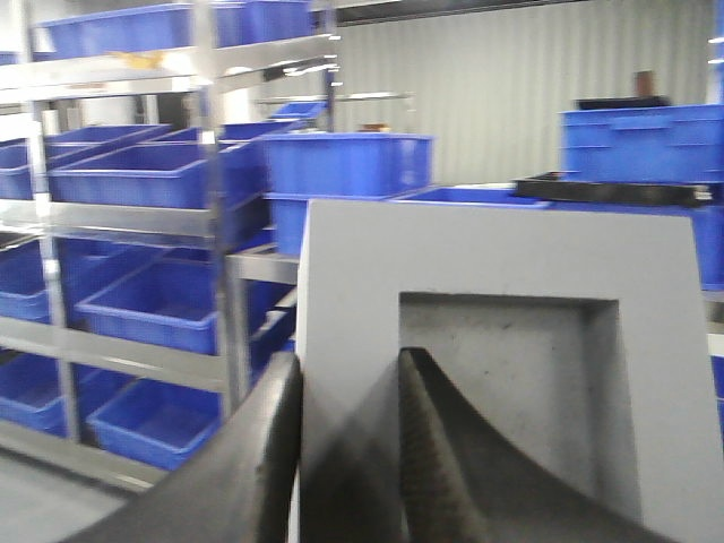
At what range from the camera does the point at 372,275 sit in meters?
0.124

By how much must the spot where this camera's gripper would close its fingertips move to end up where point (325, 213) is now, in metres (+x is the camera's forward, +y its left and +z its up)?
(0.007, 0.006, 0.038)

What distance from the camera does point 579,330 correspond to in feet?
0.449

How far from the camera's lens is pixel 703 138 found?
115.8cm

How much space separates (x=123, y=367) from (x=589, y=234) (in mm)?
1777

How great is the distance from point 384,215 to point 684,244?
0.072 meters

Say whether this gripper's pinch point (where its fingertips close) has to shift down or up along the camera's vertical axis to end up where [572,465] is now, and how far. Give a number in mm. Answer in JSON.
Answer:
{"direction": "down", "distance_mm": 20}

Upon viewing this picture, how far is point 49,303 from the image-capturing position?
1.847 metres

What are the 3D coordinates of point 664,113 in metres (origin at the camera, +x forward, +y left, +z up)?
(1.181, -0.659, 0.278)

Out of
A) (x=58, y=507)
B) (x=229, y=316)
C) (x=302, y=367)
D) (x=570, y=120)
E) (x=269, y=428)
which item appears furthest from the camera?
(x=58, y=507)

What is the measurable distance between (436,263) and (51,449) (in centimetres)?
221.1

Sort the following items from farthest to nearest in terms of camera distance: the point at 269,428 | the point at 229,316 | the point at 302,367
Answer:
the point at 229,316, the point at 302,367, the point at 269,428

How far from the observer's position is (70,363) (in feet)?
6.035

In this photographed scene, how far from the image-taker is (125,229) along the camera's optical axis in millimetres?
1556

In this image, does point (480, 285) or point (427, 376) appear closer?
point (427, 376)

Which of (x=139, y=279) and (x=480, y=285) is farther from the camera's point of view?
(x=139, y=279)

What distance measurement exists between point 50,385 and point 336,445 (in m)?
2.561

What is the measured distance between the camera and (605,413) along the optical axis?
0.129 metres

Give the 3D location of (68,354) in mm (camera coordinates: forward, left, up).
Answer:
(1811, 900, -347)

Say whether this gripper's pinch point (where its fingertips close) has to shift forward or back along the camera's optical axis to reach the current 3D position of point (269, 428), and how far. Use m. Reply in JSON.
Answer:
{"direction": "back", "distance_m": 0.035}

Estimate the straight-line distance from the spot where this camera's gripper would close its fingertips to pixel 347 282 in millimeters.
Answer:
22

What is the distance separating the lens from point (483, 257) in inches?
5.05

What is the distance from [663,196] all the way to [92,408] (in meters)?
1.815

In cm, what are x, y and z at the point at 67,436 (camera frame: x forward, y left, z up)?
(192.8, 96.1, -64.7)

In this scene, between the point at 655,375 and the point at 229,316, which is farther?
the point at 229,316

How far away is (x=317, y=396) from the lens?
4.53 inches

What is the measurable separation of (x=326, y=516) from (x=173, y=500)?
0.054 meters
